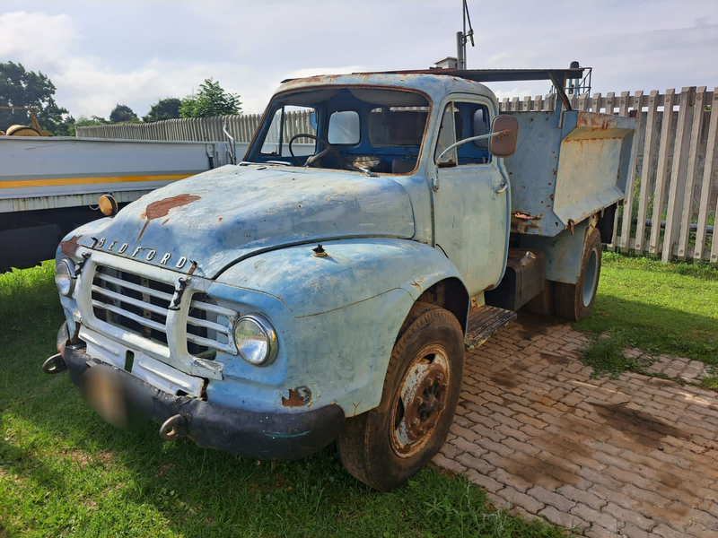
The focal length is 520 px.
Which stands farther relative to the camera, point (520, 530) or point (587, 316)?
point (587, 316)

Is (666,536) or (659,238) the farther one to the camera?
(659,238)

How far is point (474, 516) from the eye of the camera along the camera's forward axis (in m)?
2.63

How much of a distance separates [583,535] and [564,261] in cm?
319

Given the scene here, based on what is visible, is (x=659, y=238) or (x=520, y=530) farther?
(x=659, y=238)

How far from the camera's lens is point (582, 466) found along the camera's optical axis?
3150 mm

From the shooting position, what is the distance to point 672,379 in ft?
14.1

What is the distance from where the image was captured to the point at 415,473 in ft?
9.73

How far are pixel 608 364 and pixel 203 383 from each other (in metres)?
3.70

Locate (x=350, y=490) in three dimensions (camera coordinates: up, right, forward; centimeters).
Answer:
(-121, -5, 286)

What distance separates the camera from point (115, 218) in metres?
3.08

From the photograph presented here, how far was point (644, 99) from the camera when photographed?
25.6ft

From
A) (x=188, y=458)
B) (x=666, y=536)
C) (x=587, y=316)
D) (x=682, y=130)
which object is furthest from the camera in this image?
(x=682, y=130)

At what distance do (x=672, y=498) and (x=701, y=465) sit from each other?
472 mm

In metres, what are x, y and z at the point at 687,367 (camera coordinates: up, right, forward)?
(-0.85, 2.85, 4.54)

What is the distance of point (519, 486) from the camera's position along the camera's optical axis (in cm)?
295

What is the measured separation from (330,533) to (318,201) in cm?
170

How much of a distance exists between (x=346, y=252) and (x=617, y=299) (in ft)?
16.6

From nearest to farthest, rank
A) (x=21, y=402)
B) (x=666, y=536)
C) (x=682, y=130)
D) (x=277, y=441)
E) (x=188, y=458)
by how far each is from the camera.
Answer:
(x=277, y=441) → (x=666, y=536) → (x=188, y=458) → (x=21, y=402) → (x=682, y=130)

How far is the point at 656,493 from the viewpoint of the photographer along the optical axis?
2.90 m

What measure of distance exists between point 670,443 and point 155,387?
3.19m

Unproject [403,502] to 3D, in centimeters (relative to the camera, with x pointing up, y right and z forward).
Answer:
(-124, 24, 278)

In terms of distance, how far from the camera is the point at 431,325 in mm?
2857
